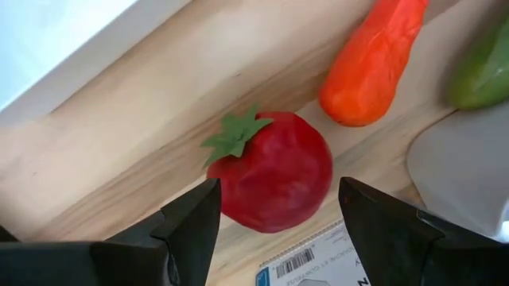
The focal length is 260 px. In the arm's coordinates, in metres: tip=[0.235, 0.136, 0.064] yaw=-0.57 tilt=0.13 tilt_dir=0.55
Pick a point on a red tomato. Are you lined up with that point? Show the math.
Red tomato: pixel (273, 171)
Spot straight below the gripper: (276, 178)
Offset right in the image ≈ -0.002 m
Offset up in the image ≈ 0.003 m
Image right, in the arm's axes = (cos(yaw), sin(yaw)) = (cos(-0.57), sin(-0.57)) = (0.842, -0.540)
Image up, in the arm's axes = (-sin(yaw), cos(yaw)) = (0.540, 0.842)
Move = offset right · image right + offset up · image up = -0.002 · (0.842, -0.540) + 0.003 · (0.540, 0.842) = (0.000, 0.004) m
New position = tip + move = (0.235, 0.136) + (0.000, 0.004) = (0.235, 0.140) m
Distance to move = √(0.000² + 0.004²) = 0.004 m
Lined up (within 0.02 m)? 0.004 < 0.02, so yes
